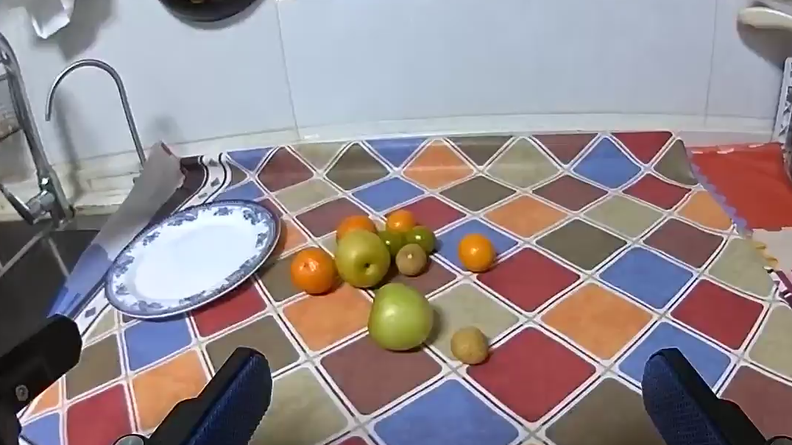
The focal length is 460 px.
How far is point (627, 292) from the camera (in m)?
0.367
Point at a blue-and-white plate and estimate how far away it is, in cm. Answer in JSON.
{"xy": [190, 259], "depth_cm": 44.4}
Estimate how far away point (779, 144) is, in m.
0.543
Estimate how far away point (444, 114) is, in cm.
60.0
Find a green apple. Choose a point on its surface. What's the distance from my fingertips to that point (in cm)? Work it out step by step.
Where the fingertips would meet: at (459, 340), depth ≈ 12.9 cm
Green apple: at (402, 315), depth ≈ 31.1 cm
Forward = object depth - fingertip depth = 31.1 - 12.9 = 18.2 cm
Right of the fingertips ≈ -3.8 cm
Down from the fingertips ≈ 3.3 cm
Total distance = √(forward² + right² + down²) = √(18.2² + (-3.8)² + 3.3²) = 18.9 cm
